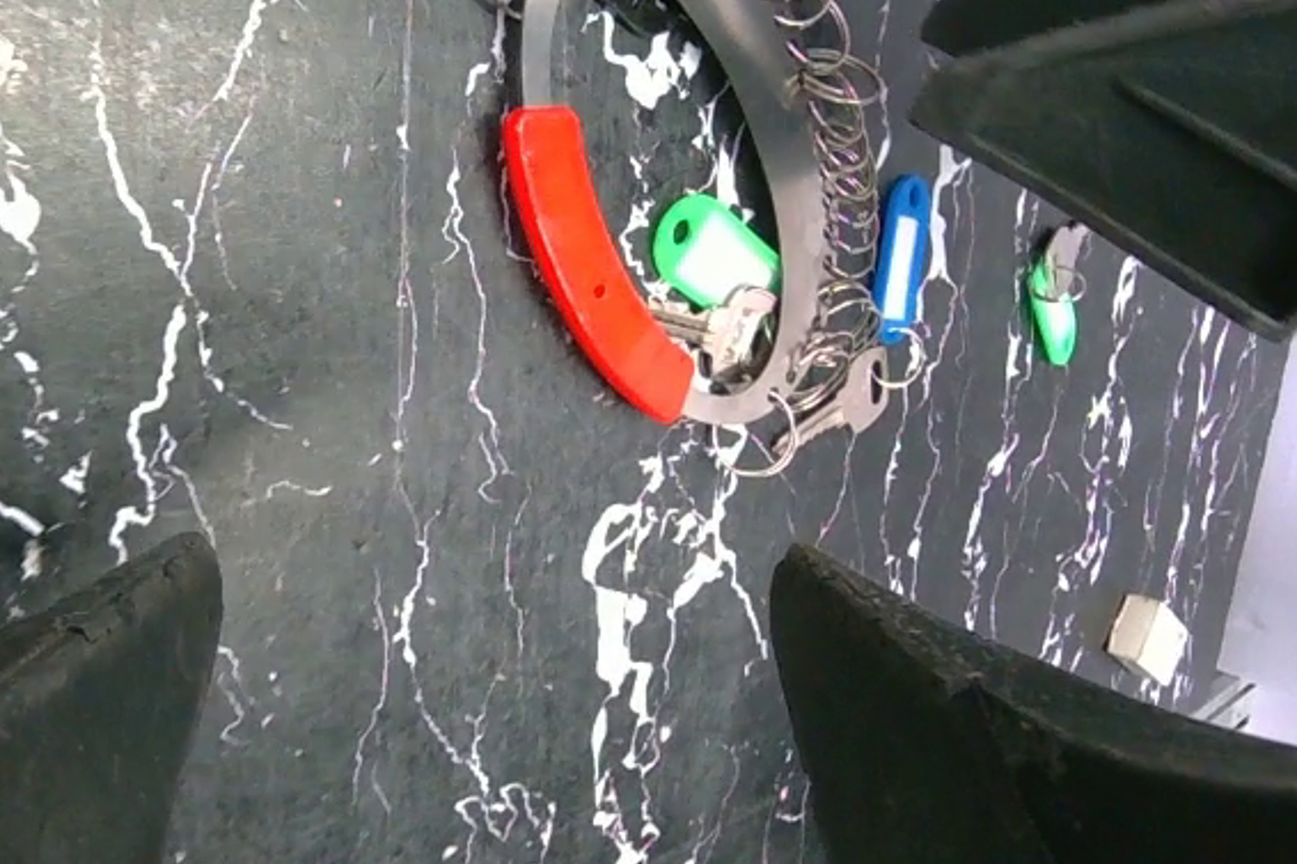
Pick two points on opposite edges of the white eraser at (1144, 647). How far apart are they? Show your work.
Physical span ≈ 3.7 cm
Edge pixels: (1134, 673), (1164, 603)
Apparent span = √((1164 - 1134)² + (673 - 603)²) = 76 px
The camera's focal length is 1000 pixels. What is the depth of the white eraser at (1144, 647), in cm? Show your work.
Distance = focal length · physical span / apparent span = 1000 · 3.7 / 76 = 48.7 cm
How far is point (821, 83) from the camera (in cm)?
25.4
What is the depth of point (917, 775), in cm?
9.5
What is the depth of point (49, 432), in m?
0.16
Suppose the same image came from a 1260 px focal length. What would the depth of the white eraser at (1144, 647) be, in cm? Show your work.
Distance = focal length · physical span / apparent span = 1260 · 3.7 / 76 = 61.3 cm
